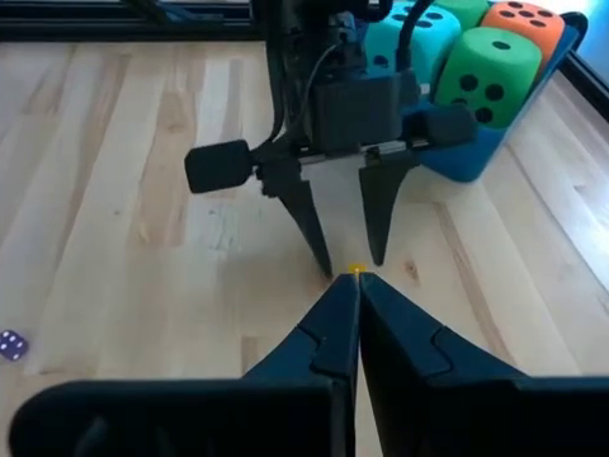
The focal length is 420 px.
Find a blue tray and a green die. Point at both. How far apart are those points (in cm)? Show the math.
Blue tray: at (459, 163), depth ≈ 36.5 cm
Green die: at (494, 61), depth ≈ 36.8 cm
Difference across the image ≈ 9.7 cm
Depth difference = 36.8 - 36.5 = 0.3 cm
Total distance = sqrt(difference across the image^2 + depth difference^2) = sqrt(9.7^2 + 0.3^2) = 9.7 cm
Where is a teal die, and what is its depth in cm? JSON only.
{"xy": [437, 31], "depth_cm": 39.4}
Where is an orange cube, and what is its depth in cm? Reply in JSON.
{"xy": [527, 19], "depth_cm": 42.1}
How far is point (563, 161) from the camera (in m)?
0.41
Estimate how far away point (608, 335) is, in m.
0.29
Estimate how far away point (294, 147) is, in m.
0.26
